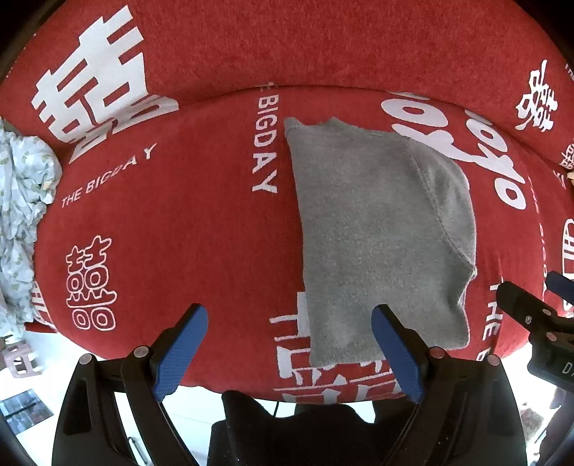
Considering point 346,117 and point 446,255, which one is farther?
point 346,117

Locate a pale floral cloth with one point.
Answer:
[22,201]

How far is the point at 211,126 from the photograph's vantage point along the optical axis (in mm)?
321

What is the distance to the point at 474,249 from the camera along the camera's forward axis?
208 mm

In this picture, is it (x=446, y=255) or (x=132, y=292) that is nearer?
(x=446, y=255)

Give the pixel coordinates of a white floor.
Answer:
[62,373]

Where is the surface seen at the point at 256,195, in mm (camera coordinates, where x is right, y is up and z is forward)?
(-42, 64, 288)

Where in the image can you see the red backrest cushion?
(323, 43)

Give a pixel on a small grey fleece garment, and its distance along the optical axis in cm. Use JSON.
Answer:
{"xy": [377, 229], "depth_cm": 21.6}

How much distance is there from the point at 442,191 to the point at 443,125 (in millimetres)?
197

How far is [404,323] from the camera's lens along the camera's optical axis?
207 millimetres

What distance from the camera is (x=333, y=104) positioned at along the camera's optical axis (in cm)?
30.9

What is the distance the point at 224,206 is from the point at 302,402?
320 mm

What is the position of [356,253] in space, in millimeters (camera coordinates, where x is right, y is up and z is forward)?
(69, -10, 215)

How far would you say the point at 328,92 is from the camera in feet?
1.03

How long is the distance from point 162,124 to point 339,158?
1.123ft

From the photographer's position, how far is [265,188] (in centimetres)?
28.8

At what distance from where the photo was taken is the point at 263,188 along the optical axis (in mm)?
289

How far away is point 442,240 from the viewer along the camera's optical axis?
0.21 meters

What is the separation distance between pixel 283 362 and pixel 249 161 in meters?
0.28
